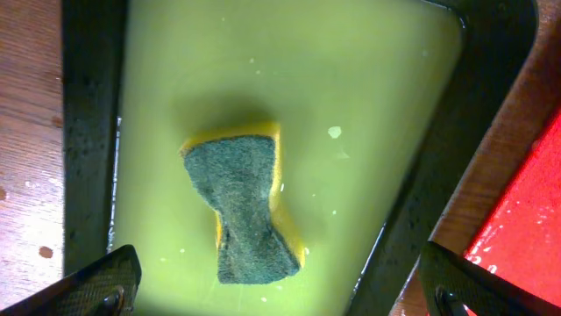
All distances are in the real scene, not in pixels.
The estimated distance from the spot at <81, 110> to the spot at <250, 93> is 3.4 inches.
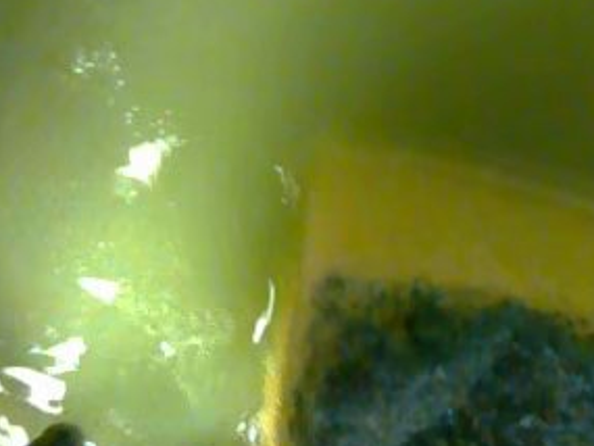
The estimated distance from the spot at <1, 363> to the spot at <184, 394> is 1.0 inches.
